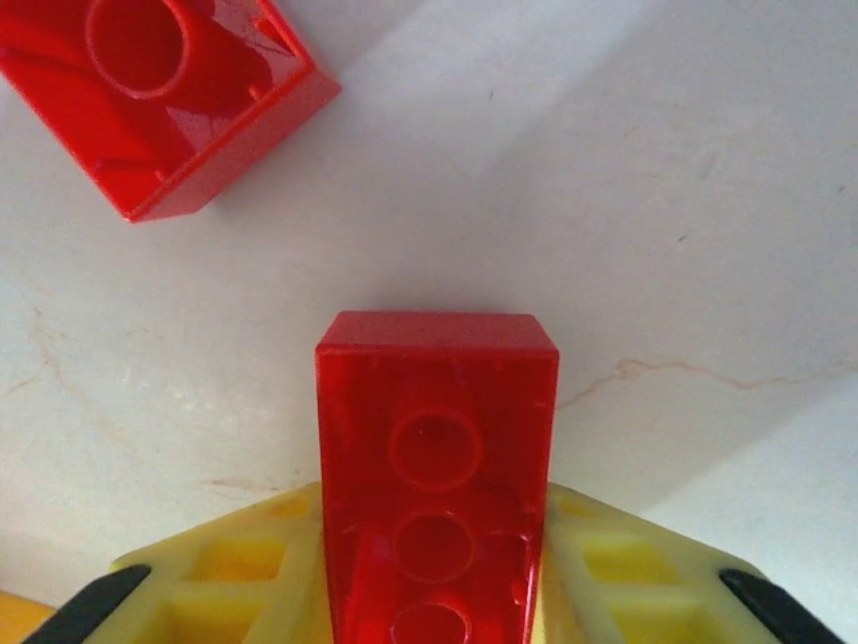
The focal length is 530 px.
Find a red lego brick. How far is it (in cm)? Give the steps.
Pixel: (436, 401)
Endpoints: (323, 478), (546, 478)
Size in pixels = 546 − 323 = 223 px
True size ≈ 3.2 cm
Depth = focal length × true size ÷ size in pixels = 530 × 3.2 ÷ 223 = 7.6 cm
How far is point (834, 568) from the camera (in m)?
0.103
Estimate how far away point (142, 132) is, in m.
0.074
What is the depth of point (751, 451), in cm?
9.7
